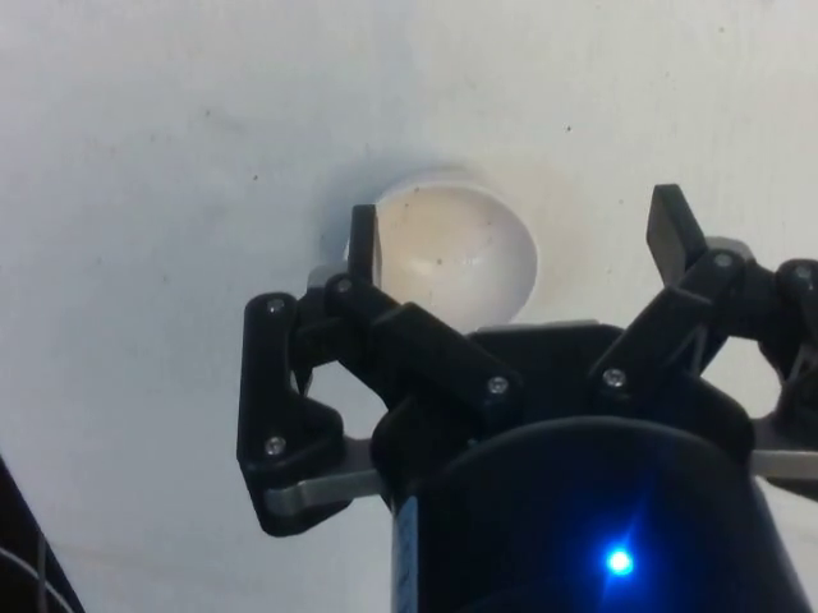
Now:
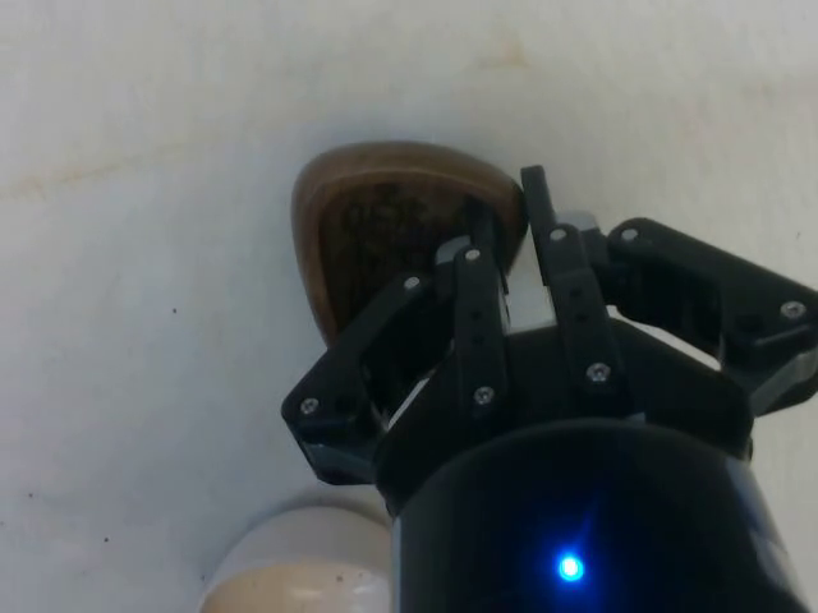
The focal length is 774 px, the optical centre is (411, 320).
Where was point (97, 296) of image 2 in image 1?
out of view
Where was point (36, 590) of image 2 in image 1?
[170, 219]
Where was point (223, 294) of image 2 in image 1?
out of view
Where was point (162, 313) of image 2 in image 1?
out of view
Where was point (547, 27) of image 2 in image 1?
out of view
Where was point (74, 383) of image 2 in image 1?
out of view
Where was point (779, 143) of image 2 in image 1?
out of view
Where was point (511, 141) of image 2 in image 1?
out of view
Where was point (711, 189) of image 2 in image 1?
out of view
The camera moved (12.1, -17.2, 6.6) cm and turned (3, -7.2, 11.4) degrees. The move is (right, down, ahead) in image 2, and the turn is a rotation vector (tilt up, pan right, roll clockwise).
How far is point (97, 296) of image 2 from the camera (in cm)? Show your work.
Same point in image 1: out of view, so can't triangulate
Estimated depth ≈ 34.5 cm
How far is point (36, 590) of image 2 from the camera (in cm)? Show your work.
Same point in image 1: (170, 219)
Lens distortion: small
Without the rotation = (170, 219) rotated by (-3, 7.2, -11.4) degrees = (263, 301)
Shift in y = 301 − 590 = -289 px
Pixels from centre = 301 − 320 = -19 px
Depth = (focal length × move down − pixels from centre × move ahead) / shift = (774 × (-17.2) − (-19) × 6.6) / (-289) = (-13312.8 − (-125.4)) / (-289) = -13187.4 / (-289) = 45.6 cm
